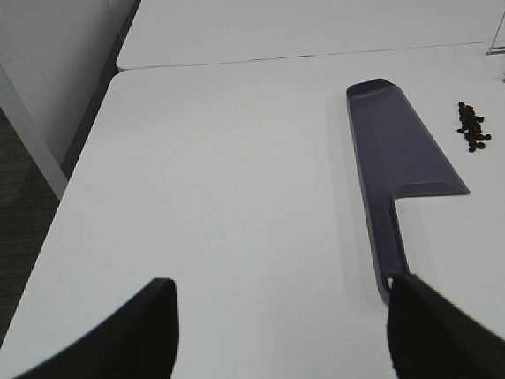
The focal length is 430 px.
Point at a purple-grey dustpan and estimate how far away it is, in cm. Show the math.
Pixel: (397, 151)
Opposite edges: (362, 195), (460, 178)
Size in the image = √((460 - 362)² + (195 - 178)²) = 99 px
Real size ≈ 11.3 cm
Depth = focal length · real size / size in the image = 430 · 11.3 / 99 = 49.1 cm
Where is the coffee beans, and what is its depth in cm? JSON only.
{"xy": [474, 127], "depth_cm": 54.8}
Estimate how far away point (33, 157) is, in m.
0.566
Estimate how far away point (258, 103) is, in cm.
60.1
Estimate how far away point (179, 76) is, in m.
0.654
